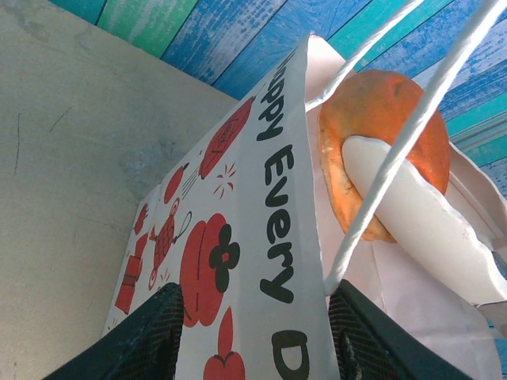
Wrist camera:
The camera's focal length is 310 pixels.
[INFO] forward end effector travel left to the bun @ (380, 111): 7.6 cm.
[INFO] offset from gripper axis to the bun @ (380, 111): 5.8 cm right and 4.0 cm up.
